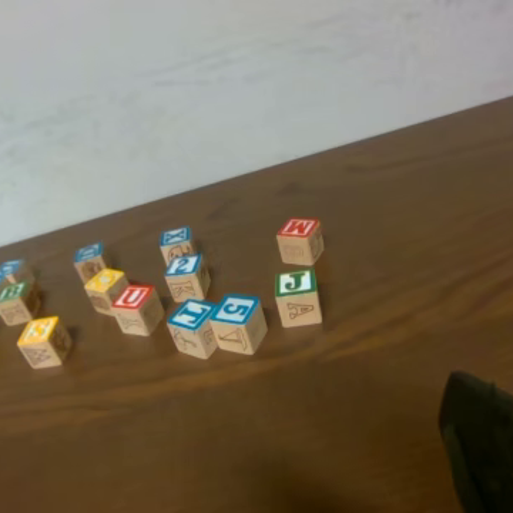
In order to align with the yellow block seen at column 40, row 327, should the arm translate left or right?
Left.
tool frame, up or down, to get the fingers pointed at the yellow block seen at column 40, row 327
Down.
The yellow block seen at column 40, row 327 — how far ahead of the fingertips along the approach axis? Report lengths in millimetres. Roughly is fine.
About 260 millimetres.
